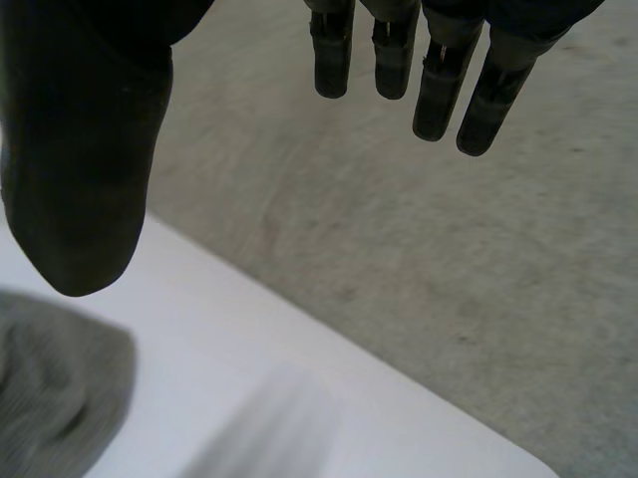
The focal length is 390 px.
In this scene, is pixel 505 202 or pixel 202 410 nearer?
pixel 202 410

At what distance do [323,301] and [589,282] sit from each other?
1.366ft

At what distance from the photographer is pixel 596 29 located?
0.545 m

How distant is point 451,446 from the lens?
0.533 meters

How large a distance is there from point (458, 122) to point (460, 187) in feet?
0.329

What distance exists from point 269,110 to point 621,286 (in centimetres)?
61.8

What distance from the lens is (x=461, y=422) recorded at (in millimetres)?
612

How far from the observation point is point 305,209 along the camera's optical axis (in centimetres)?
69.3

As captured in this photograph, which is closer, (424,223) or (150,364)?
(150,364)

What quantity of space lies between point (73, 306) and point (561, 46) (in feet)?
2.357

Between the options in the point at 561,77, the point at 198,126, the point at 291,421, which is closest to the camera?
the point at 291,421

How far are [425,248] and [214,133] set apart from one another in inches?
16.90

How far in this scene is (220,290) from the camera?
0.616 meters

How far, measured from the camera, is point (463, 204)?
0.619 m

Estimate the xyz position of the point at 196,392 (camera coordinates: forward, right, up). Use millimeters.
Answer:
(395, -120, -159)

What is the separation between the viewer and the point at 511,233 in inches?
23.79

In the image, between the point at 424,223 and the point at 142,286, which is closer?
the point at 142,286

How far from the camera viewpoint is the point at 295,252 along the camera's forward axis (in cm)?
70.7

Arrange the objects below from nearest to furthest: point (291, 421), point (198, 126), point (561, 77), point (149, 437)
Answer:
1. point (149, 437)
2. point (291, 421)
3. point (561, 77)
4. point (198, 126)

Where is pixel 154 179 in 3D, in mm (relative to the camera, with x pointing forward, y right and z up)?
(774, -319, 111)

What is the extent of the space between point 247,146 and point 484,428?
625mm

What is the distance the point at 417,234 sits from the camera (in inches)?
25.37

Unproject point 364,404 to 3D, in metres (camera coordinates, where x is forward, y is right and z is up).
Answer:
(0.526, 0.066, -0.228)
